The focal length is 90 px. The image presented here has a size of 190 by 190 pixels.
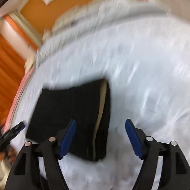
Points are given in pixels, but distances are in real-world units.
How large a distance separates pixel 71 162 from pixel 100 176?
0.08 m

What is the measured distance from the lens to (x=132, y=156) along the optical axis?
0.13 m

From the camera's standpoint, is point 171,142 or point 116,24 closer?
point 171,142

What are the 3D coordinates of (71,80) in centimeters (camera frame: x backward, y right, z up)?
(-36.6, -9.7, 6.0)

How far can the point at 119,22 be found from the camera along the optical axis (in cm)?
57.7

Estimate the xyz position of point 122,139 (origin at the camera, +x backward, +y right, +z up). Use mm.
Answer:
(-157, 54, -86)

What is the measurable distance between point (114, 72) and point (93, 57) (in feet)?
0.56

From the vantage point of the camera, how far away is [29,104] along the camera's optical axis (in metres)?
0.55

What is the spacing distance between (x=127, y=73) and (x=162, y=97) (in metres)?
0.12

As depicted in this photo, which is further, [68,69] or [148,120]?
[68,69]

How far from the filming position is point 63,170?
0.558ft

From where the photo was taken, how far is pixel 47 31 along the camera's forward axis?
1.66 meters

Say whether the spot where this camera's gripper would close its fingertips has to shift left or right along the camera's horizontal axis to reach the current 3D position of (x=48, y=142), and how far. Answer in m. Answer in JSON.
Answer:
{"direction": "left", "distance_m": 0.053}

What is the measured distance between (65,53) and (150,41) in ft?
2.05

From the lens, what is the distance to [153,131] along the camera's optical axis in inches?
5.21

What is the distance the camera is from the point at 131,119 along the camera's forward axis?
170 mm

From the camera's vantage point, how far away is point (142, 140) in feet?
0.22

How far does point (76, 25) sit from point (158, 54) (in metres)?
0.97

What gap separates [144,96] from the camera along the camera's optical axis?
180 millimetres

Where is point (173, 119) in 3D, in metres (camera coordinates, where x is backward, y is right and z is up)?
(-0.120, 0.150, -0.045)

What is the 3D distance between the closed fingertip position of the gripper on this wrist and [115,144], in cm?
7.1

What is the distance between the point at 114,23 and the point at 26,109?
1.04 m

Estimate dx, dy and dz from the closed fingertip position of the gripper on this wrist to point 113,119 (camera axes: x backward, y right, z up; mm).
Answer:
(-63, 32, -12)

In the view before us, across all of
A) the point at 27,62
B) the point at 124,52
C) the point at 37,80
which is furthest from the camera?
the point at 27,62

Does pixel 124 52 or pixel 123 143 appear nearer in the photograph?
pixel 123 143

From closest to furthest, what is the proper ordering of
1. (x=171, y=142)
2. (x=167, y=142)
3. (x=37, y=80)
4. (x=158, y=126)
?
1. (x=171, y=142)
2. (x=167, y=142)
3. (x=158, y=126)
4. (x=37, y=80)

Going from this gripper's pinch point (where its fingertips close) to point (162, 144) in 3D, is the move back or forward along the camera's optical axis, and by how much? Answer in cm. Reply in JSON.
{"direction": "back", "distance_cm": 6.7}
